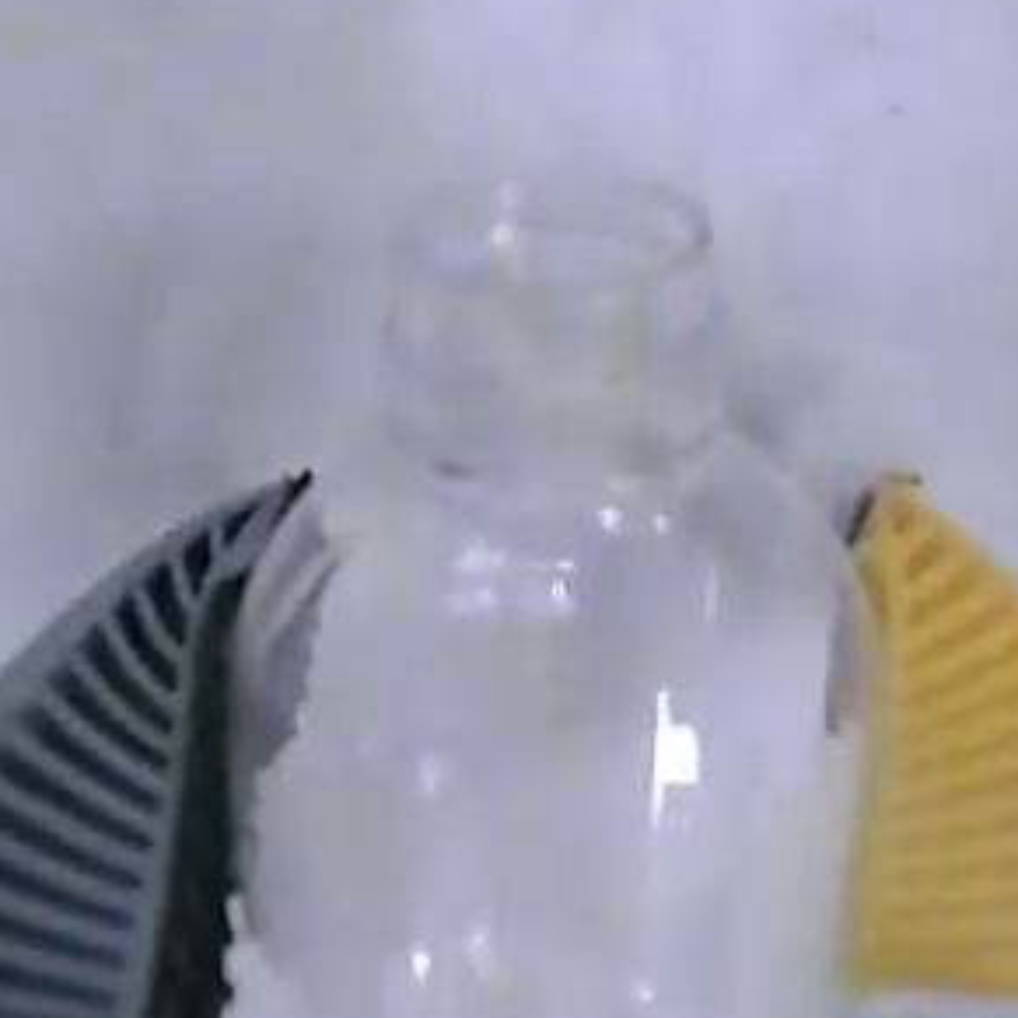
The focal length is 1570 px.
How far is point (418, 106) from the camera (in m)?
0.137
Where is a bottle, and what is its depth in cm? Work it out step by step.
Location: (554, 645)
Edge pixels: (239, 650), (865, 650)
Size in pixels = 865 - 239 = 626 px
Physical size ≈ 4.4 cm
Depth = focal length · physical size / size in pixels = 1570 · 4.4 / 626 = 11.0 cm
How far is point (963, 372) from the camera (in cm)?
14.3
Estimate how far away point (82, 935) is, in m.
0.085
